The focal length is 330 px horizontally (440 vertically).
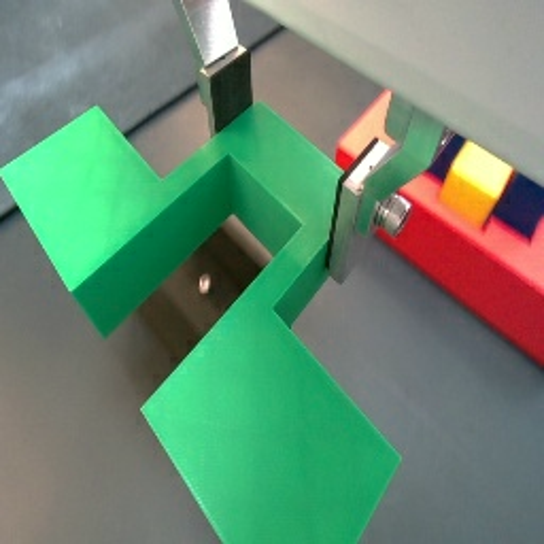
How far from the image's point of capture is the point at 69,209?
13.7 centimetres

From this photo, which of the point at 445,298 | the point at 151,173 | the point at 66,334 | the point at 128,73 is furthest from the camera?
the point at 128,73

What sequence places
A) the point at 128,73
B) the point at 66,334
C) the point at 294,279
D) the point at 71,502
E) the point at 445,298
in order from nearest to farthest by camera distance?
1. the point at 294,279
2. the point at 71,502
3. the point at 66,334
4. the point at 445,298
5. the point at 128,73

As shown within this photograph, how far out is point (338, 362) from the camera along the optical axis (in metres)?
0.273

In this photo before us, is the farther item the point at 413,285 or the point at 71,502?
the point at 413,285

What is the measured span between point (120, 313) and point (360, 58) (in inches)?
4.99

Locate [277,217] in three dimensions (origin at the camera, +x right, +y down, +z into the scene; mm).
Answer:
(5, -18, 148)

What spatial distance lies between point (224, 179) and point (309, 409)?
91 millimetres

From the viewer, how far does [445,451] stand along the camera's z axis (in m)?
0.244

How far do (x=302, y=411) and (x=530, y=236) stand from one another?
260mm

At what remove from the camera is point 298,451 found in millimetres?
101

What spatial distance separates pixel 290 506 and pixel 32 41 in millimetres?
416

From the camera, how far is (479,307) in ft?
0.939

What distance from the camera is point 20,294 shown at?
0.292 m

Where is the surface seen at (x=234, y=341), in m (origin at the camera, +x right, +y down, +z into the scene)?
(-0.011, 0.018, 0.116)

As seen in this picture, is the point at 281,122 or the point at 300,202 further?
the point at 281,122

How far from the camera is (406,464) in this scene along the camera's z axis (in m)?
0.239

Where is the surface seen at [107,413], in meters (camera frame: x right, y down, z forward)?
(-0.120, 0.080, 0.249)

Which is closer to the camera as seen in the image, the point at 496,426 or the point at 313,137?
the point at 496,426

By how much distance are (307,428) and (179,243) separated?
0.289ft

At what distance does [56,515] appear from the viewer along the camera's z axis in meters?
0.218

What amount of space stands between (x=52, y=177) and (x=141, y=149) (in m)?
0.253

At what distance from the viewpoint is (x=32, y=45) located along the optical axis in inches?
13.35
